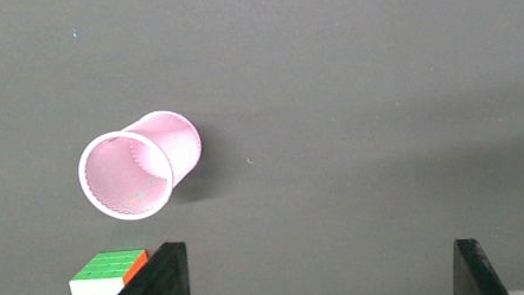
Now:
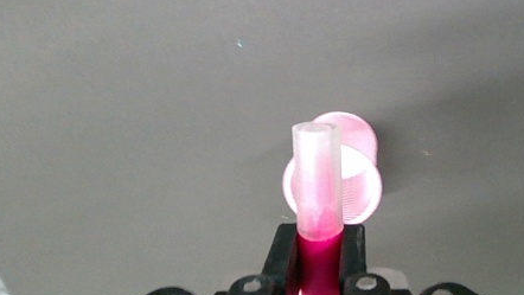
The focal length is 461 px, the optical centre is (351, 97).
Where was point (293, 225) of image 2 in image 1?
on the gripper
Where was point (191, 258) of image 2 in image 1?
[6, 249]
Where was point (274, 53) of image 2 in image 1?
[108, 46]
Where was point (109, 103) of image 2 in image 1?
out of view
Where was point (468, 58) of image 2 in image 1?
[292, 72]
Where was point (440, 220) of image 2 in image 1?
[261, 232]
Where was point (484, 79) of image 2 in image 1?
[306, 95]
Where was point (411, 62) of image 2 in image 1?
[239, 70]
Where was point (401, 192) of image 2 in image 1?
[223, 199]
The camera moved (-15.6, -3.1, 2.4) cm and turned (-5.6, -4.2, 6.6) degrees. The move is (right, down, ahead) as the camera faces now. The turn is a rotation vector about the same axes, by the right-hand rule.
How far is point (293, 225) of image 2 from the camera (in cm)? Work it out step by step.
In image 1: it moves with the camera, so can't triangulate
Depth by eye ≈ 16.1 cm
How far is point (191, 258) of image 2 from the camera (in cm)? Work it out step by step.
In image 1: (6, 249)
Lens distortion: small
Corrected for the turn = (6, 249) rotated by (5.6, 4.2, -6.6) degrees = (80, 228)
Disparity in x = 80 - 191 = -111 px
Pixels from centre = 80 - 351 = -271 px
Depth = (focal length * move right - pixels from centre * move ahead) / disparity = (461 * (-15.6) - (-271) * 2.4) / (-111) = (-7191.6 - (-650.4)) / (-111) = -6541.2 / (-111) = 58.9 cm
